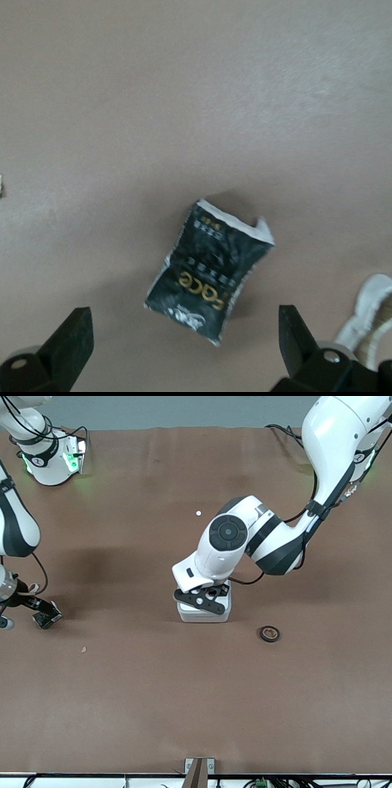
Along the approach direction, how far must the gripper still advance to reach the whitish strip near (376, 306)?
about 3.3cm
Teleop check — nudging the hand 5.5cm forward, would it still be short of the black snack wrapper near (209, 273)? (yes/no)
no
sideways offset the black snack wrapper near (209, 273) vs gripper
right by 1.3cm
